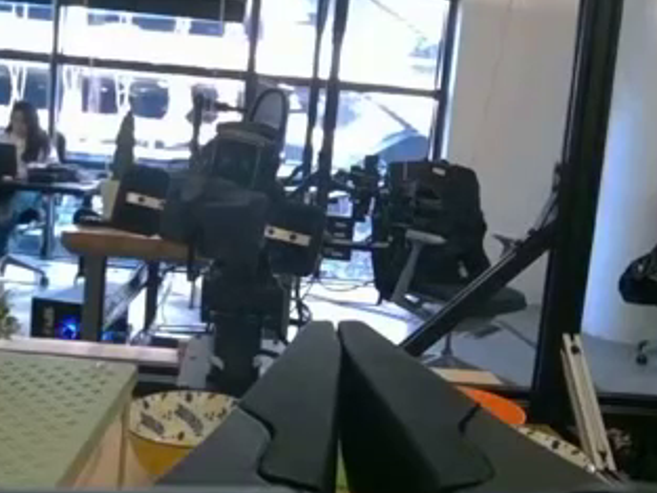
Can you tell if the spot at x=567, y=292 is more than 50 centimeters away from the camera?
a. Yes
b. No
a
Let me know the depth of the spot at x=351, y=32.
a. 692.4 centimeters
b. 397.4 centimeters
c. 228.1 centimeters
b
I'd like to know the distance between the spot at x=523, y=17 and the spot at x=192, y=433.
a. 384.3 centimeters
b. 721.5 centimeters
a
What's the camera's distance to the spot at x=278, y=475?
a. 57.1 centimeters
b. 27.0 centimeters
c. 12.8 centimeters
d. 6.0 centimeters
d
